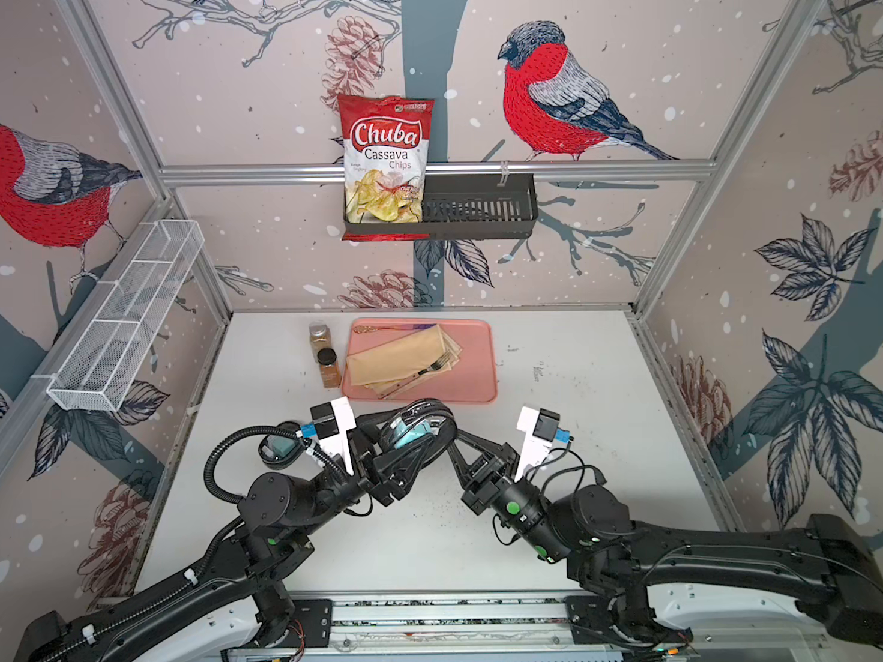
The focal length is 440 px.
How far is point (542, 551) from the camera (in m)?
0.520
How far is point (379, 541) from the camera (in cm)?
84.3
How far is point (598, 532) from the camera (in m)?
0.453
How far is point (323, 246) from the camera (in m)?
1.113
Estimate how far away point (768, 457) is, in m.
0.829
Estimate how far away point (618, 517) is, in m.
0.473
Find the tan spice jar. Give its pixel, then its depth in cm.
(320, 338), 105.6 cm
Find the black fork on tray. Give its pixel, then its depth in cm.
(440, 361), 109.6 cm
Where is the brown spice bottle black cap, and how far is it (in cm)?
(329, 368), 101.0 cm
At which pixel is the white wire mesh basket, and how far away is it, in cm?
(134, 305), 81.4 cm
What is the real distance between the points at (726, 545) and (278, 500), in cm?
49.6
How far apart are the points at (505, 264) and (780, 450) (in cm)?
69.8
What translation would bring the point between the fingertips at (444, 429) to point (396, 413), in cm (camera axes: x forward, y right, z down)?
0.8, -6.3, -2.0
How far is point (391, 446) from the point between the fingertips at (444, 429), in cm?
8.1
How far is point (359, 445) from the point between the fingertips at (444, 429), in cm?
11.3
